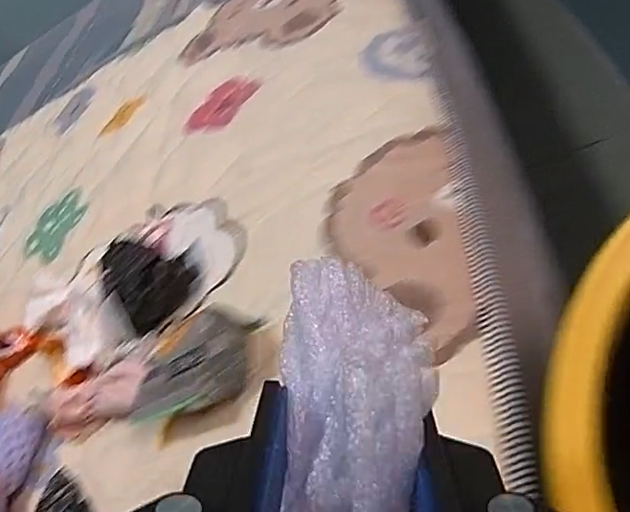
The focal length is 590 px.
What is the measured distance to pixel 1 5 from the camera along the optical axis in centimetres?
166.4

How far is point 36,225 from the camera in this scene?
62.7 centimetres

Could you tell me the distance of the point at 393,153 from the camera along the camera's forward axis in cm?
41.0

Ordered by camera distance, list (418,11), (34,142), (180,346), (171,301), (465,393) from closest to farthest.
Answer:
(465,393) < (180,346) < (171,301) < (418,11) < (34,142)

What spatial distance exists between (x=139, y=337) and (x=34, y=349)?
0.506 ft

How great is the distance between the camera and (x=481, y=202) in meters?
0.366

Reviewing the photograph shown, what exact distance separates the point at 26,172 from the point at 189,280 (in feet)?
1.541

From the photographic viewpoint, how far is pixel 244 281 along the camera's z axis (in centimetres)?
40.0

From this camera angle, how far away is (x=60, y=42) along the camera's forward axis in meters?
1.477

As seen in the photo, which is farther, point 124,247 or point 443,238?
point 124,247

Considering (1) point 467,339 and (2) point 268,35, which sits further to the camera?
(2) point 268,35

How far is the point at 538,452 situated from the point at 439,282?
11.3 centimetres

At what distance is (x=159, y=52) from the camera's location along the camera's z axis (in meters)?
0.741

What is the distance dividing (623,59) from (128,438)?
3.675 feet

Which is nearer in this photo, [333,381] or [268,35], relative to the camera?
[333,381]

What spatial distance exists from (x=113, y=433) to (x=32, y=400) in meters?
0.130

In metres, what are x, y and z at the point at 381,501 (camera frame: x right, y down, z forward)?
(0.012, 0.047, 0.105)

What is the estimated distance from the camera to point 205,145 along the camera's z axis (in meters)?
0.540

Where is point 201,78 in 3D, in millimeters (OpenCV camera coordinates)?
(-129, -199, 632)

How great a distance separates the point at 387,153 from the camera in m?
0.412

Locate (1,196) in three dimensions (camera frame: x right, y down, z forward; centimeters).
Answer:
(-44.7, -8.3, 74.9)

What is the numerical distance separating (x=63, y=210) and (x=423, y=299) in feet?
1.493

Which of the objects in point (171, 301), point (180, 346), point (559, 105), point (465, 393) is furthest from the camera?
point (559, 105)
